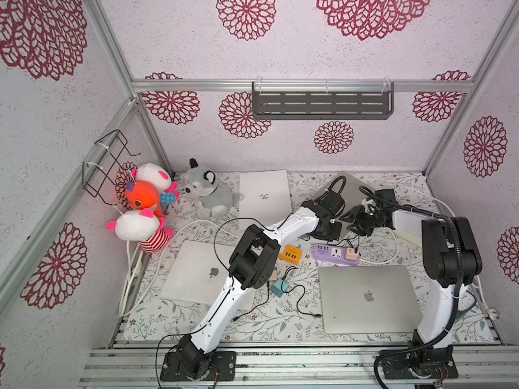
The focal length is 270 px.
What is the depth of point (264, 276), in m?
0.624
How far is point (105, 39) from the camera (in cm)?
80.8
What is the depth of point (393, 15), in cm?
79.9
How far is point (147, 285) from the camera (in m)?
0.898
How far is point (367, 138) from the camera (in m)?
1.146
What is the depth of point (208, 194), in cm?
98.1
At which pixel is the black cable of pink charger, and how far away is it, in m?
(268, 285), 0.894 m
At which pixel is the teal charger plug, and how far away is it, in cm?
(280, 287), 86.6 cm
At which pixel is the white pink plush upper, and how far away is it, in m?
(154, 174), 0.956 m
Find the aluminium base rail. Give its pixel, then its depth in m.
(102, 365), 0.770 m
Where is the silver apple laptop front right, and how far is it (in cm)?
(355, 299), 86.5 cm
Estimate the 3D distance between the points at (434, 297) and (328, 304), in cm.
34.0
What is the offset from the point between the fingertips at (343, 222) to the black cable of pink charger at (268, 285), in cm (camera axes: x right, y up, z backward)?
-27.6, -19.3, 13.7
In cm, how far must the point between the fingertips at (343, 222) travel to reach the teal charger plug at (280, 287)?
34.6
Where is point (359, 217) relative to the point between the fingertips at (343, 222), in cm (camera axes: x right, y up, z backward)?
3.5, 2.7, 9.7
